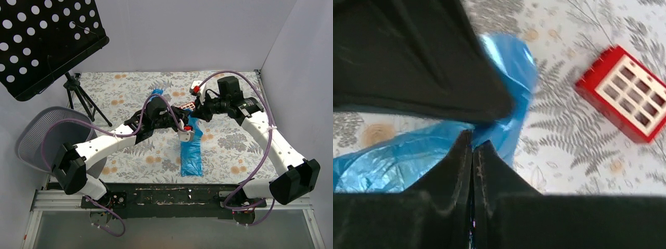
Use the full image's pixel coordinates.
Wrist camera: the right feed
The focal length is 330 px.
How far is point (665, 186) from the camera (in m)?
0.377
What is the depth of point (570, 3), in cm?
40.5
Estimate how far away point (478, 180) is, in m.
0.089
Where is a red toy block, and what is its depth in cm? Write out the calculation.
Location: (628, 93)
Opposite edges: (608, 118), (648, 70)
Apparent span = sqrt((648 - 608)^2 + (118 - 70)^2) = 62 px
Real span ≈ 6.8 cm
Distance = focal length * real span / apparent span = 330 * 6.8 / 62 = 36.2 cm
